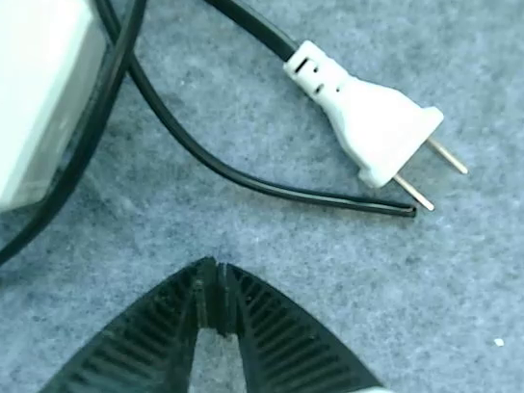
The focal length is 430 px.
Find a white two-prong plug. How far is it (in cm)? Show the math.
Position in the image: (380, 127)
Edge pixels: (353, 160), (391, 89)
Apparent span = √((391 - 353)² + (160 - 89)²) = 81 px
True span ≈ 2.2 cm
Depth = focal length × true span / apparent span = 430 × 2.2 / 81 = 11.7 cm
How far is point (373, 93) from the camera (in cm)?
12.0
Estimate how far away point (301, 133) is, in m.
0.130
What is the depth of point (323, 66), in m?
0.122
